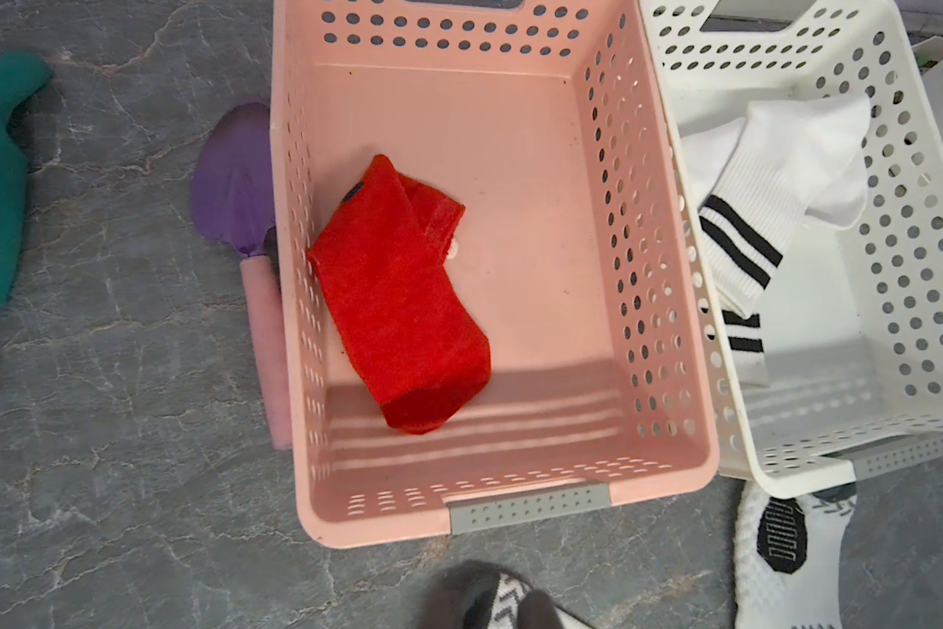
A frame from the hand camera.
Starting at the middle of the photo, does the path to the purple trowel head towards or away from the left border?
towards
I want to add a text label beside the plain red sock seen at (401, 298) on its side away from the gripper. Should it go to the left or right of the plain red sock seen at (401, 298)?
left
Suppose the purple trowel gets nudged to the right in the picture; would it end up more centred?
yes
